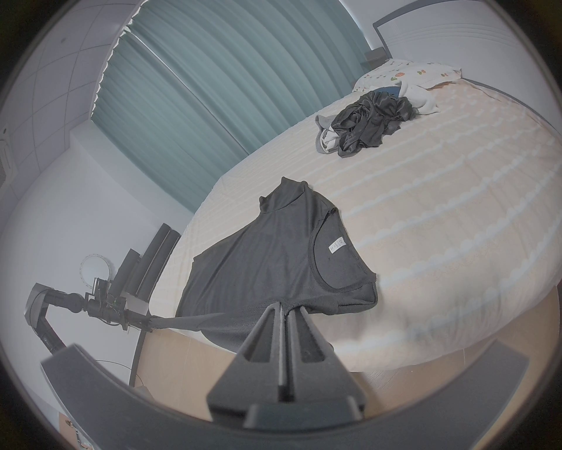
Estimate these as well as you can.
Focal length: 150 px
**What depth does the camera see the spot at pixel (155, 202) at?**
Seen from the camera, the spot at pixel (155, 202) lies at a depth of 2.07 m.

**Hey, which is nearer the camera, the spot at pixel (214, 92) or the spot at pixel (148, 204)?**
Of the spot at pixel (214, 92) and the spot at pixel (148, 204), nearest the camera position is the spot at pixel (214, 92).

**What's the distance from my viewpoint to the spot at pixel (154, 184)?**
The distance between the lens and the spot at pixel (154, 184) is 2.11 m.

